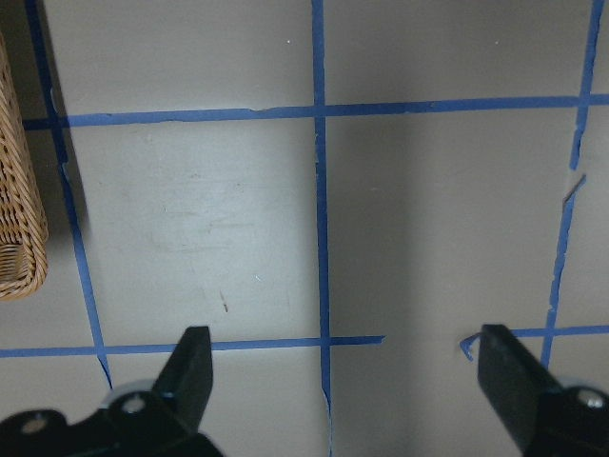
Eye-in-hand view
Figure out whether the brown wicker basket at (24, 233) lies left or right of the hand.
left
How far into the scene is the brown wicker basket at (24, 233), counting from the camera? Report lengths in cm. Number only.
36.8
